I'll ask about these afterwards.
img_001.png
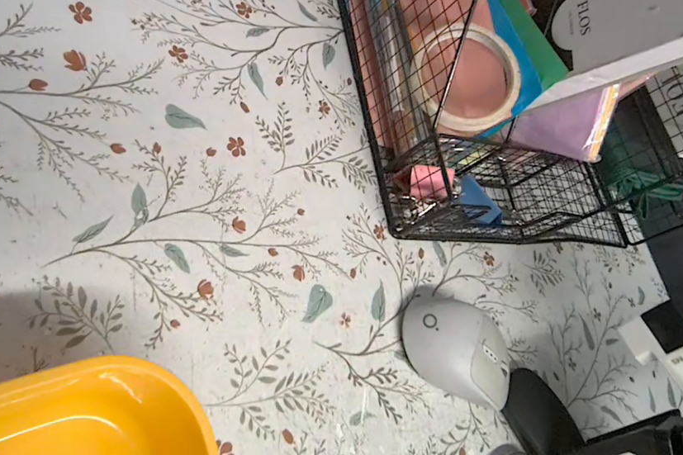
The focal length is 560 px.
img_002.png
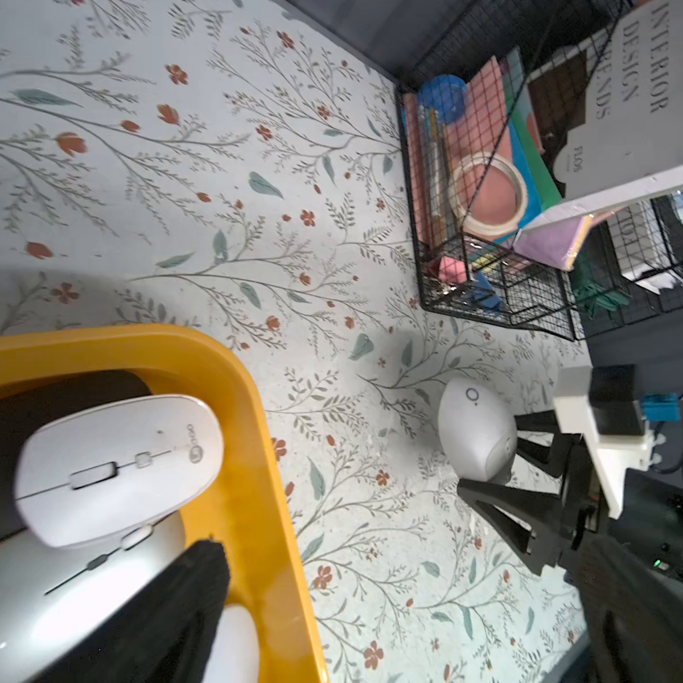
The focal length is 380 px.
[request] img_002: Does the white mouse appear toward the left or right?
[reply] Left.
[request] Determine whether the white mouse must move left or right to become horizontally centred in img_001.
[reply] Left.
